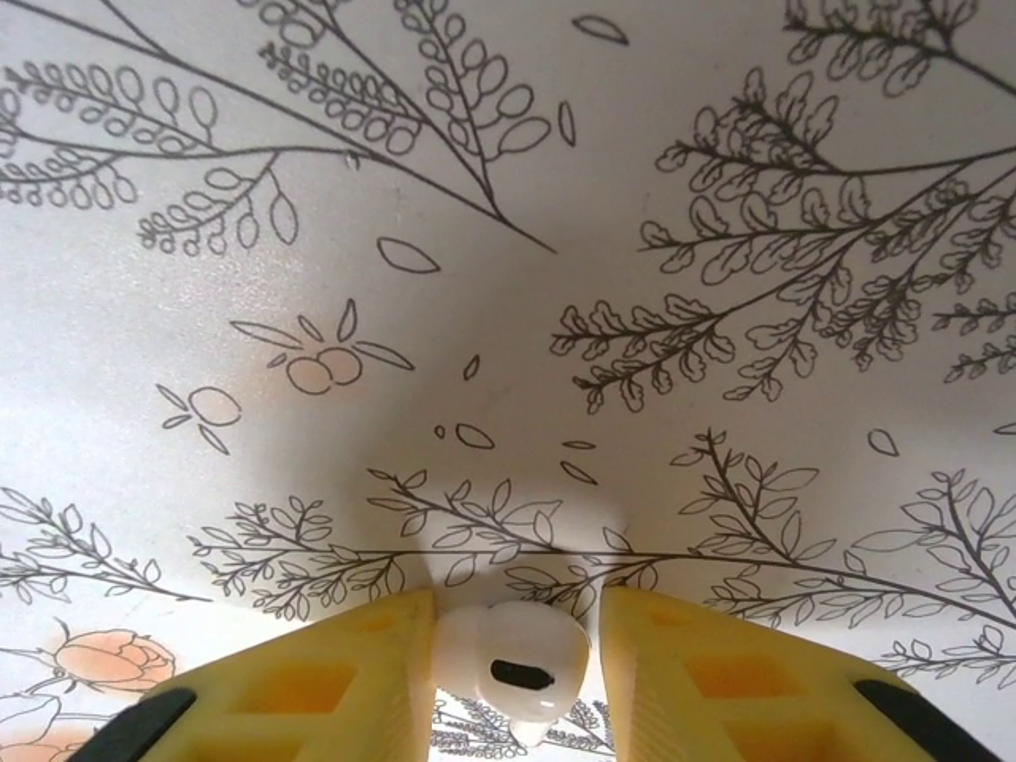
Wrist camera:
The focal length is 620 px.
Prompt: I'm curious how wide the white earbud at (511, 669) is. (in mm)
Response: 22

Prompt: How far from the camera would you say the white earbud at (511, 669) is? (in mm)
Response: 84

